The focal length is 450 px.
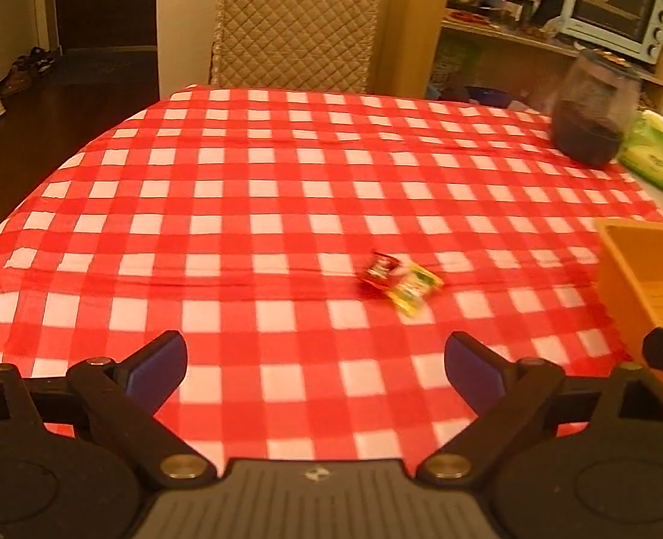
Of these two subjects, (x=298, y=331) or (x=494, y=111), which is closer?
(x=298, y=331)

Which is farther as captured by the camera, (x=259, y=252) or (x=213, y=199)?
(x=213, y=199)

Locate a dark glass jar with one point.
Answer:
(595, 117)

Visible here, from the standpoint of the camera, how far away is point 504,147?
0.586 metres

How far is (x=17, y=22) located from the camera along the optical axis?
193.6cm

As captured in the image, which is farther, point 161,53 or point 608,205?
point 161,53

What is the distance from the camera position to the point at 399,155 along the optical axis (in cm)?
52.1

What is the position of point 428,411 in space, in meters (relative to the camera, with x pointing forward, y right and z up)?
(0.296, 0.067, -0.098)

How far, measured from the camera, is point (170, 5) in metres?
1.139

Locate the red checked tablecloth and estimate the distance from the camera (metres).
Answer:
(268,208), 0.424 metres

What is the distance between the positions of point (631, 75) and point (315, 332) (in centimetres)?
57.0

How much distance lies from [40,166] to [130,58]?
1.248 m

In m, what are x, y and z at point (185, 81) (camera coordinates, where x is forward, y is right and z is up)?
(1.322, -0.476, 0.605)

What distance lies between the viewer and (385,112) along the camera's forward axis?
0.606 metres

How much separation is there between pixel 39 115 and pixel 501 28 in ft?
7.097

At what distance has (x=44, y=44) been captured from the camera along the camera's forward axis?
90.21 inches

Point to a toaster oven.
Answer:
[619, 2]

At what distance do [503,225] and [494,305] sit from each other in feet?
0.400

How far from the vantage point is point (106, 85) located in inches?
85.52

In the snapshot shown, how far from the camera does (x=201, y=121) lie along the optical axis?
0.526m
